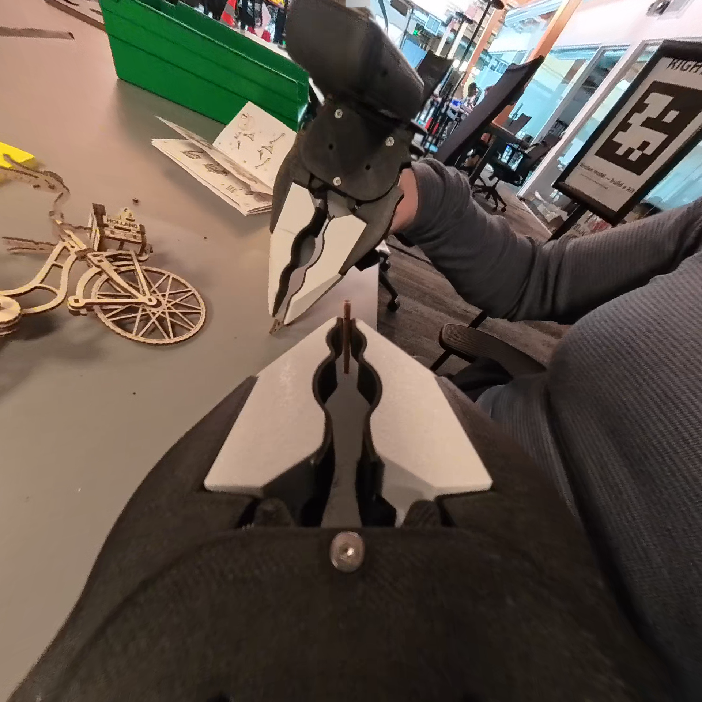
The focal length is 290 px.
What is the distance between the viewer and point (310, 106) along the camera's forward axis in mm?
698

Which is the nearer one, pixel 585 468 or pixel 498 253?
pixel 585 468

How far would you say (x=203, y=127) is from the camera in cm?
47.1

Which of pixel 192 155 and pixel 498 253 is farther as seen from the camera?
pixel 192 155

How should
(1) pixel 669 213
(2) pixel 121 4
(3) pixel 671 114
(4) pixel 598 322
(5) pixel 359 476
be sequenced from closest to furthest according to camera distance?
(5) pixel 359 476 < (4) pixel 598 322 < (1) pixel 669 213 < (2) pixel 121 4 < (3) pixel 671 114

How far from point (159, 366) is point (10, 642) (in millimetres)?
127

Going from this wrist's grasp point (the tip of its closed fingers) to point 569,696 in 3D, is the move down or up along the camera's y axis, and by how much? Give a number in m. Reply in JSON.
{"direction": "down", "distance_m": 0.058}

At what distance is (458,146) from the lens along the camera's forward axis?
1022 millimetres

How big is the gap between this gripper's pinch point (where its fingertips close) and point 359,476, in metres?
0.11

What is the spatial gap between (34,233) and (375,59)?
0.27m

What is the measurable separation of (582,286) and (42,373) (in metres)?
0.46

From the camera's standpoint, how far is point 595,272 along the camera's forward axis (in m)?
0.31

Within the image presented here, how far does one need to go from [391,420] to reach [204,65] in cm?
63.3

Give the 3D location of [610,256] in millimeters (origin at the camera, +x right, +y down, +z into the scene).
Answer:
(270, -98, 306)

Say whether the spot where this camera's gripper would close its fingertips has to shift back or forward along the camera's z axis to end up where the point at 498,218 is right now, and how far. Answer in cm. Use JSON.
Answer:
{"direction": "forward", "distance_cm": 17.0}

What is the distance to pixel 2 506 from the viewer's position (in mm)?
125

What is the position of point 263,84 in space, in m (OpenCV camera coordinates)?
(-0.139, -0.422, 0.466)

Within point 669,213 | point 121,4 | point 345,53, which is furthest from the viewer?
point 121,4

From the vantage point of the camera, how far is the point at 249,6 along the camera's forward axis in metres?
4.17

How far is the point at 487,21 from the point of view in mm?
4884

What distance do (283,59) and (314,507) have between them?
0.80m

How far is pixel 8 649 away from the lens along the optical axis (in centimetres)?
10.4

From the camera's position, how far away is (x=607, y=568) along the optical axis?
173 mm

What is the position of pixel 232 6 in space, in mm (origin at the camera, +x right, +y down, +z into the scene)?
(-1117, -3244, 2773)

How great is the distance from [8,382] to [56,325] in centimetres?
4.3

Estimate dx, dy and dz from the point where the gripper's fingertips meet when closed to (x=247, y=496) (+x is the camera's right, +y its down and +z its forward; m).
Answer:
(-0.022, 0.046, -0.089)

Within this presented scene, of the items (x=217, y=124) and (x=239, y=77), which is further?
(x=217, y=124)
